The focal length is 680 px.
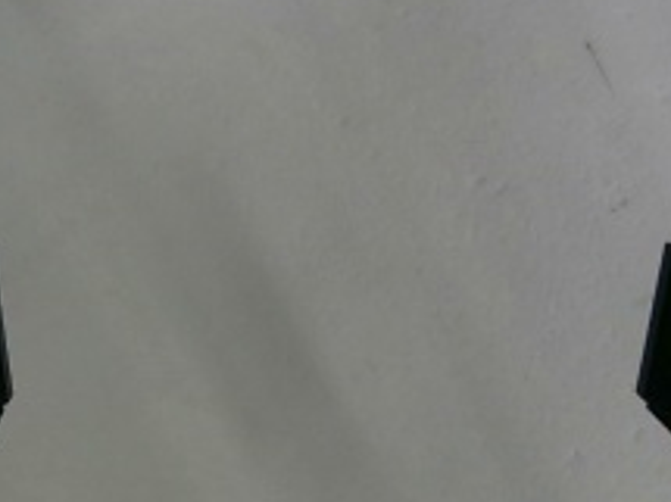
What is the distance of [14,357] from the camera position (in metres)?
0.179

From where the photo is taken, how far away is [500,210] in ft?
0.640

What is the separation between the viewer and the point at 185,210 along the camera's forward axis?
0.183 meters

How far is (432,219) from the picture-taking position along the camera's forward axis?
7.58 inches

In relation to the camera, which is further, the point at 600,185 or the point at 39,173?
the point at 600,185

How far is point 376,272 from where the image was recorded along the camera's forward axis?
19.1 cm

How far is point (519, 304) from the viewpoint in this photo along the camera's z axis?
0.197 metres

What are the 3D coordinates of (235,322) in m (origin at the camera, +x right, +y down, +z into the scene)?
(-0.028, 0.020, 0.187)

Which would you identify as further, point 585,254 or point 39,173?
point 585,254

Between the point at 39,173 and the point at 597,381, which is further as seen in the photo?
the point at 597,381

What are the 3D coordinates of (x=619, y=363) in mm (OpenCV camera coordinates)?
(78, 31, 202)

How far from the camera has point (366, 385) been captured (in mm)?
192

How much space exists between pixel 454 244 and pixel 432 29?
2.35 inches

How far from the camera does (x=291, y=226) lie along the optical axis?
0.187m

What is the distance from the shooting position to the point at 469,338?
0.642 ft

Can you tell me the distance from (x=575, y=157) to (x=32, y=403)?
165mm

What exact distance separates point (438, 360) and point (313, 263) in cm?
4.4

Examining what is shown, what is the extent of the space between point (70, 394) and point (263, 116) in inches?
3.69

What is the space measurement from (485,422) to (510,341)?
0.024m

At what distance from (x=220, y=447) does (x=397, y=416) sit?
5.0 centimetres

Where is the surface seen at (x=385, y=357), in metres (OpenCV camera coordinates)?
(0.013, 0.029, 0.193)
